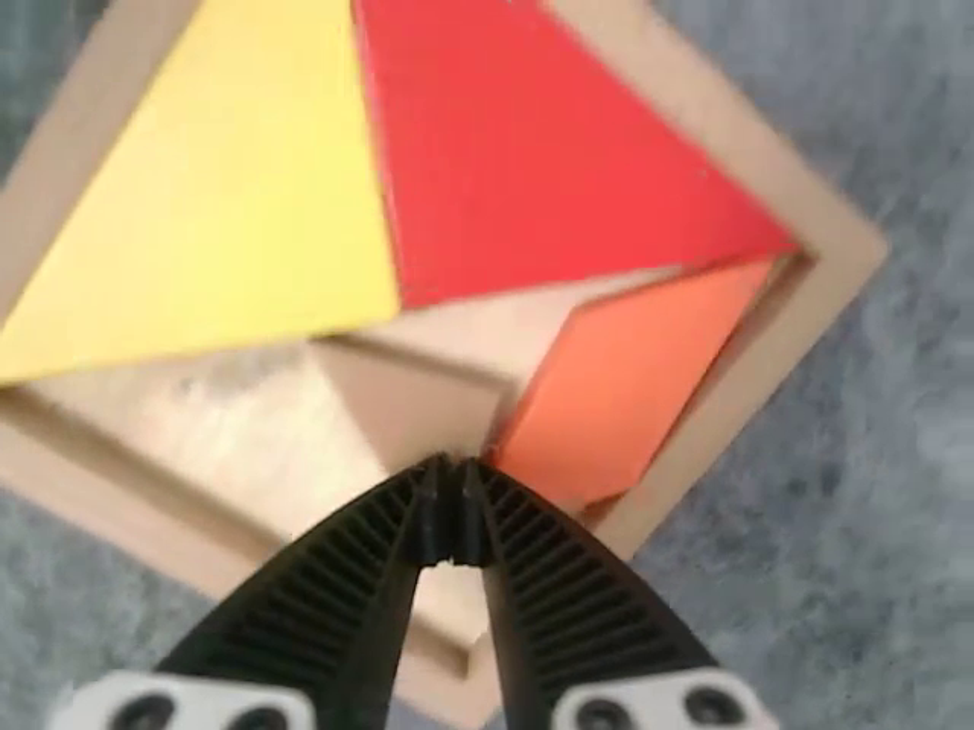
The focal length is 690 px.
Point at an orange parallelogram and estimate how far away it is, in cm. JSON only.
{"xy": [632, 373], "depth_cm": 13.0}
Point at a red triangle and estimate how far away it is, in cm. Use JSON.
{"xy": [531, 152], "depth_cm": 11.8}
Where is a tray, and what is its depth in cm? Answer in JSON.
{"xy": [830, 250], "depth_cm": 12.5}
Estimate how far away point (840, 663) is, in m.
0.157
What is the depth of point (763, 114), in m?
0.123
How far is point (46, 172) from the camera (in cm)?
10.8
